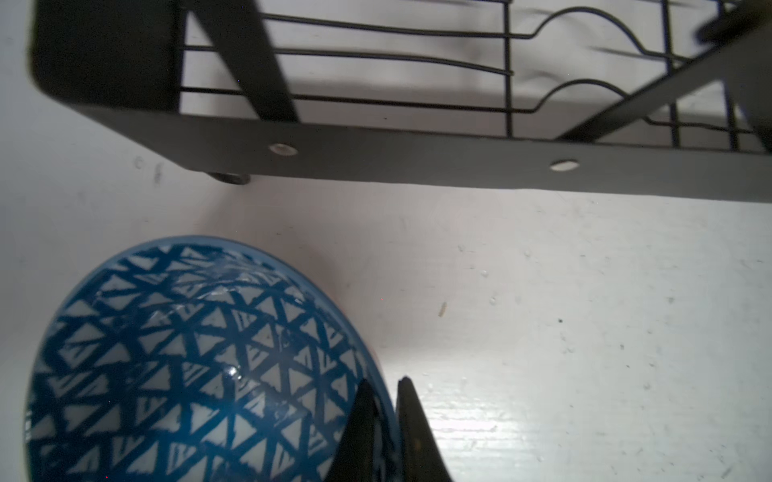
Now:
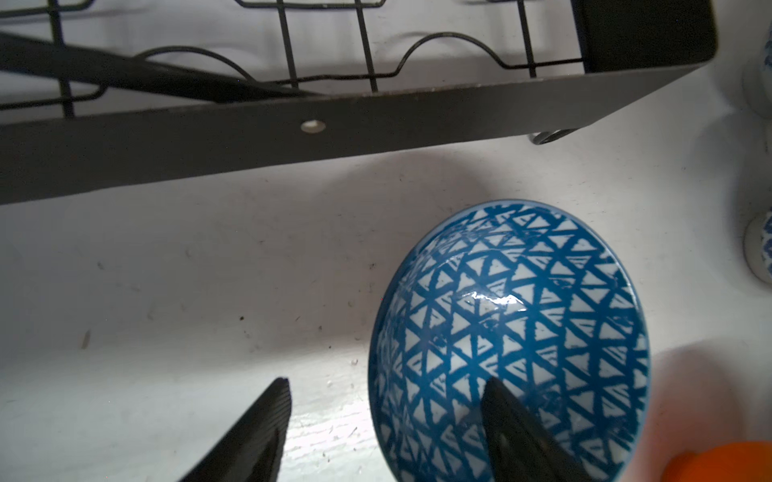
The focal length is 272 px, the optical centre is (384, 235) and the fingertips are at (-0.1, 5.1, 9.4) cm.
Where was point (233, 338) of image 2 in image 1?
[551, 337]
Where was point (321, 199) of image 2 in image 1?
[635, 229]
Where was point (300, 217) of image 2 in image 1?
[616, 241]
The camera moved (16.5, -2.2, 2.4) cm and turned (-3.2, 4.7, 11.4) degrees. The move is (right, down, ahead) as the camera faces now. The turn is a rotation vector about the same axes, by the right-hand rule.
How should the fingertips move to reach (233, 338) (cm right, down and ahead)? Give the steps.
Same point in image 1: (551, 337)
Lens distortion: small
Without the rotation = (551, 337) rotated by (3.2, -4.7, -11.4) degrees = (534, 285)
Shift in x = 534 - 233 = 301 px
Pixels from centre = 534 - 384 = 150 px
Depth = (focal length * move right - pixels from centre * move ahead) / shift = (272 * 16.5 - 150 * 2.4) / 301 = (4488 - 360) / 301 = 4128 / 301 = 13.7 cm
Right of the camera ≈ -7.6 cm
Down from the camera ≈ 4.9 cm
Offset = (right, down, depth) - fingertips = (-7.6, 4.9, 13.7) - (-0.1, 5.1, 9.4) = (-7.5, -0.2, 4.3) cm
Would closing now pinch that exact spot? no
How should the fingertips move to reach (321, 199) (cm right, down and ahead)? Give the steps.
Same point in image 1: (635, 229)
Lens distortion: small
Without the rotation = (635, 229) rotated by (3.2, -4.7, -11.4) degrees = (591, 170)
Shift in x = 591 - 321 = 270 px
Pixels from centre = 591 - 384 = 207 px
Depth = (focal length * move right - pixels from centre * move ahead) / shift = (272 * 16.5 - 207 * 2.4) / 270 = (4488 - 496.8) / 270 = 3991.2 / 270 = 14.8 cm
Right of the camera ≈ -3.4 cm
Down from the camera ≈ -1.8 cm
Offset = (right, down, depth) - fingertips = (-3.4, -1.8, 14.8) - (-0.1, 5.1, 9.4) = (-3.3, -6.9, 5.4) cm
Would closing now pinch that exact spot? no
